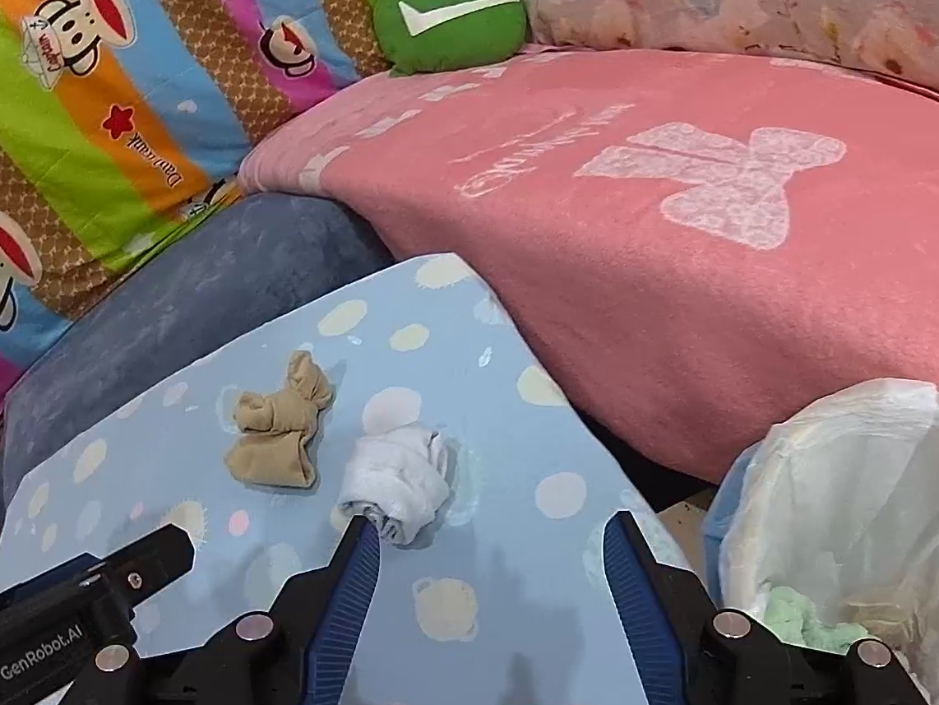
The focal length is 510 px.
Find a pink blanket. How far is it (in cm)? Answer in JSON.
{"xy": [776, 261], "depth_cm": 30.4}
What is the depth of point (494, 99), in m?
0.70
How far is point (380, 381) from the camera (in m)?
0.38
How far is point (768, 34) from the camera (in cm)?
62.6
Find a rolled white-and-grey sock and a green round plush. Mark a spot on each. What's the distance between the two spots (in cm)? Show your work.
Rolled white-and-grey sock: pixel (398, 479), depth ~ 26.3 cm
Green round plush: pixel (451, 18), depth ~ 90.6 cm
Gap across the image ~ 90.1 cm
Depth gap = 90.6 - 26.3 = 64.3 cm
Distance = sqrt(gap across the image**2 + depth gap**2) = sqrt(90.1**2 + 64.3**2) = 110.7 cm
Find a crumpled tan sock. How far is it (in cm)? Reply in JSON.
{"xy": [280, 429], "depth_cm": 32.9}
